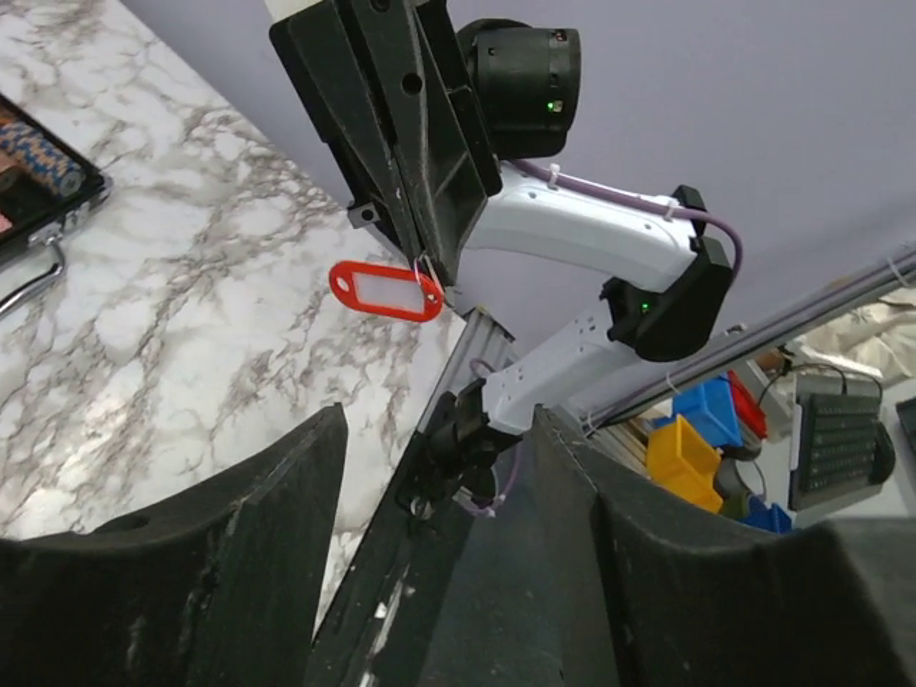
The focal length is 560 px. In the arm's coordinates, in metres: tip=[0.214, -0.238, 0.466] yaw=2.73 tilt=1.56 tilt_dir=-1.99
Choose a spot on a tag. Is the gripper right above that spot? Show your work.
Tag: pixel (421, 301)
Spot straight below the gripper: (80, 666)
Error right in the image ~ 0.007 m
Error up in the image ~ 0.065 m
Image right, in the arm's axes = (cos(yaw), sin(yaw)) = (cos(2.73), sin(2.73)) = (-0.916, 0.400)
Image up, in the arm's axes = (-sin(yaw), cos(yaw)) = (-0.400, -0.916)
Move = error right * image right + error up * image up = 0.007 * (-0.916, 0.400) + 0.065 * (-0.400, -0.916) = (-0.032, -0.057) m
New position = tip + move = (0.214, -0.238) + (-0.032, -0.057) = (0.182, -0.295) m
Distance to move = sqrt((-0.032)**2 + (-0.057)**2) = 0.065 m
Lined up (within 0.02 m)? 0.065 >= 0.02, so no
